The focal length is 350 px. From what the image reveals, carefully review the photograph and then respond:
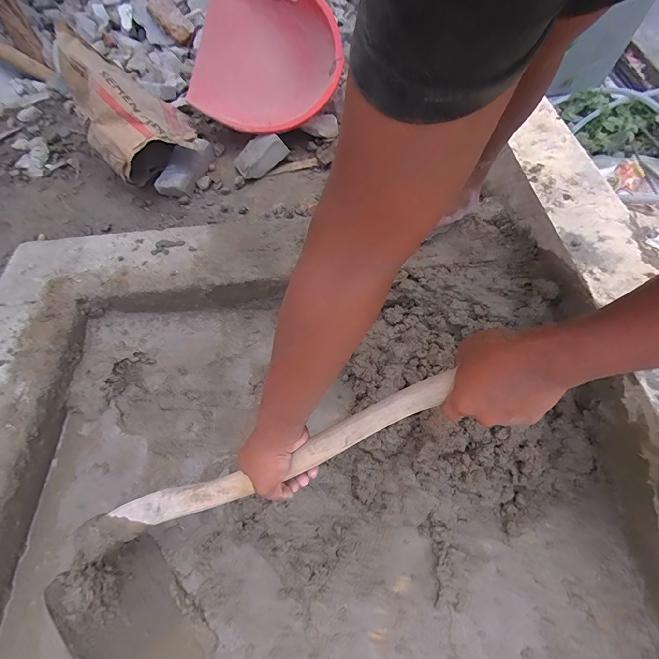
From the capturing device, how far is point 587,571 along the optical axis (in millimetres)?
574

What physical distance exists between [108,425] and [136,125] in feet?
2.333

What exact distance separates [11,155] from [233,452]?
1264 mm

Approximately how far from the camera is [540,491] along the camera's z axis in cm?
63.1

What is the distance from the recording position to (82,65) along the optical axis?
2.614 feet

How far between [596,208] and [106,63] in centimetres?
116.2

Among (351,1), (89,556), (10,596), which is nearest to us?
(89,556)

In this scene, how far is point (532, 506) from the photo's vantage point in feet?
2.050

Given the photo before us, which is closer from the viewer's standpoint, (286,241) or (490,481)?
(490,481)

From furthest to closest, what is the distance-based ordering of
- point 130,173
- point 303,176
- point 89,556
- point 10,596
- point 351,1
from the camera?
point 351,1 > point 303,176 > point 130,173 > point 10,596 > point 89,556

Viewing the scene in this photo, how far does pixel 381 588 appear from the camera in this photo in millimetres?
583

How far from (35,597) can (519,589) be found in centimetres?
80.0

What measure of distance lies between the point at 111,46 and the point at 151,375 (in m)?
1.311

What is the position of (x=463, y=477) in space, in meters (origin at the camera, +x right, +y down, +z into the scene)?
(0.231, 0.254, 0.591)

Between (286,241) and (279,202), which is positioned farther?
(279,202)

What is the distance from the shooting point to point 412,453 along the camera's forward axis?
0.641 metres

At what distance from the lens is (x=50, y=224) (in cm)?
101.7

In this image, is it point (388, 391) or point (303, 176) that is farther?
point (303, 176)

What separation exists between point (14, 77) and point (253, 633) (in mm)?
1936

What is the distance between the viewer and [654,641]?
1.695 ft

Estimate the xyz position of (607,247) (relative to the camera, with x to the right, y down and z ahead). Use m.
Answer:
(0.511, -0.150, 0.624)

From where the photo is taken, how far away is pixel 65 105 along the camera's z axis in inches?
48.47

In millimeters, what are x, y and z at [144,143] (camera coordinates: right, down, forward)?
(-463, -468, 880)
